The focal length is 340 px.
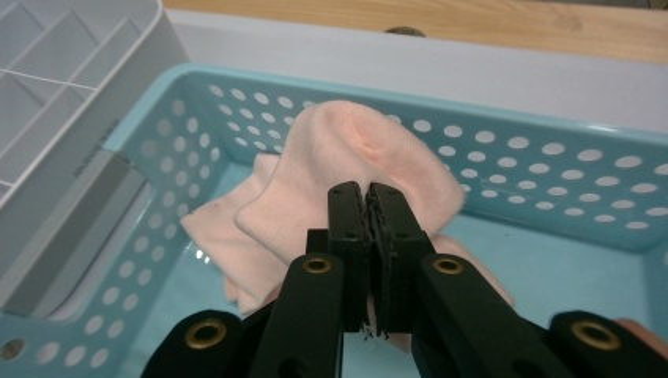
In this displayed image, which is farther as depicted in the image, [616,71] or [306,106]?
[616,71]

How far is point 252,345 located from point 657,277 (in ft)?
0.728

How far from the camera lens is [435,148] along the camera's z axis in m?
0.180

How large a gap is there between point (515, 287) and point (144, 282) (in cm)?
21.4

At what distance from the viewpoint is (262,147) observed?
23.6 centimetres

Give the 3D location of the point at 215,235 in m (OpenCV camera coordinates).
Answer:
(-0.072, 0.028, 0.210)

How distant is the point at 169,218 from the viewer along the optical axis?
20.9cm

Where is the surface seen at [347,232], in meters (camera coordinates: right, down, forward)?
(0.004, 0.010, 0.082)

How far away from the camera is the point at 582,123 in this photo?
144 millimetres

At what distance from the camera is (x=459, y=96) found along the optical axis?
267 mm

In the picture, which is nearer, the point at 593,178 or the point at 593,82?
the point at 593,178

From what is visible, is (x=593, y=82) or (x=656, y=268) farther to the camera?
(x=593, y=82)

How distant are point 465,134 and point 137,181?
17.3cm

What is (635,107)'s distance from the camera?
24.5 cm

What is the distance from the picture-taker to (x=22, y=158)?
0.223m

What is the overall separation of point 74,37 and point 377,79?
26.5 cm

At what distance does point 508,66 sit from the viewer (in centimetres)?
27.8
